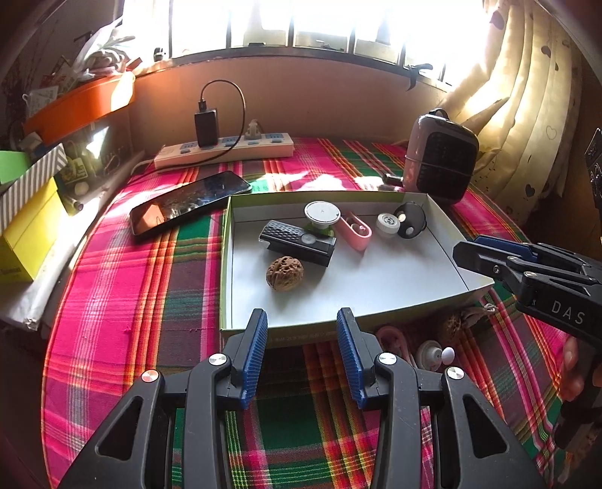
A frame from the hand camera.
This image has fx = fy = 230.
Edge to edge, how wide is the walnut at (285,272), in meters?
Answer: Around 0.028 meters.
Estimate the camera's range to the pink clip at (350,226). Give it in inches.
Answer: Around 8.9 inches.
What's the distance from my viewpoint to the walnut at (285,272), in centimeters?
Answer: Around 17.4 centimeters.
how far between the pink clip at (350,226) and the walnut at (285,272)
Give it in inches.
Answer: Around 3.5 inches.
